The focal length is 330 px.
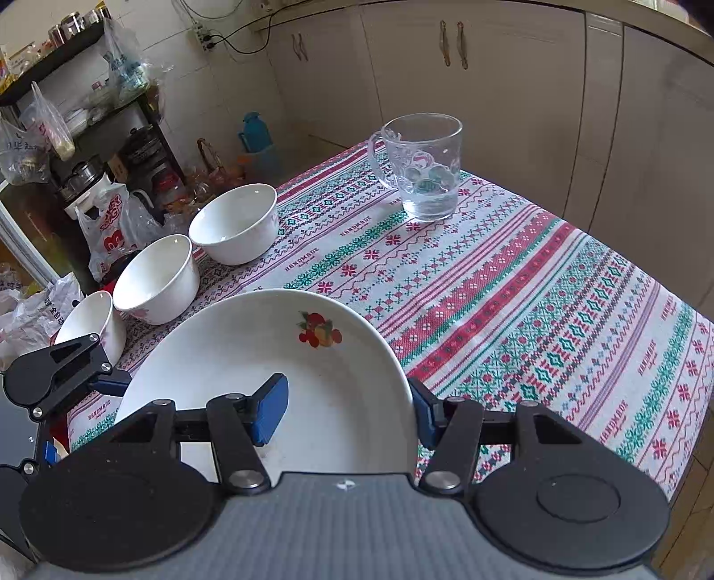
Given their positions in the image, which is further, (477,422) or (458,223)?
(458,223)

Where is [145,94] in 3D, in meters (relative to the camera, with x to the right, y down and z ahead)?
(-0.803, -0.852, 0.947)

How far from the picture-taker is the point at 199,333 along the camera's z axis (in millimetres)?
178

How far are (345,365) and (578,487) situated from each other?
0.389 ft

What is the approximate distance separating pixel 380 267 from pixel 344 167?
218mm

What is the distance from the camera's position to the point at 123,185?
1.004m

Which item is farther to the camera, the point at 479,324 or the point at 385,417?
the point at 479,324

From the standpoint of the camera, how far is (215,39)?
1.153 m

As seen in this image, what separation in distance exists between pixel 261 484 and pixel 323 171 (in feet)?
1.540

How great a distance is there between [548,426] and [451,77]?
3.249ft

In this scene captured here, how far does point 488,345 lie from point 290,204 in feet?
0.997

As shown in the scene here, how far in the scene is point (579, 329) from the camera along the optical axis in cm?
22.2

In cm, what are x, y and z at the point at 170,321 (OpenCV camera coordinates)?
(-19.0, 1.4, 32.5)

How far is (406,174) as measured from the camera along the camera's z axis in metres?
0.301

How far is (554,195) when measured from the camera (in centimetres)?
73.2

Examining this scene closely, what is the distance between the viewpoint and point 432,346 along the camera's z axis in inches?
9.83

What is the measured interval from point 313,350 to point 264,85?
1848mm

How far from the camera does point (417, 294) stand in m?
0.280

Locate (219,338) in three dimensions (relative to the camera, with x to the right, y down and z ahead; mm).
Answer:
(-72, 17, 180)

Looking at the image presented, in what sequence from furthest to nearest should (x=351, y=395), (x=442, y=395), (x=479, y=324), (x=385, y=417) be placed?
(x=479, y=324), (x=442, y=395), (x=351, y=395), (x=385, y=417)

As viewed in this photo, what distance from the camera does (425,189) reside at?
309 mm

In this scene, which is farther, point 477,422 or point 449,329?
point 449,329

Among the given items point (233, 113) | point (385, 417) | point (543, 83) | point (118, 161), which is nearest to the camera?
point (385, 417)
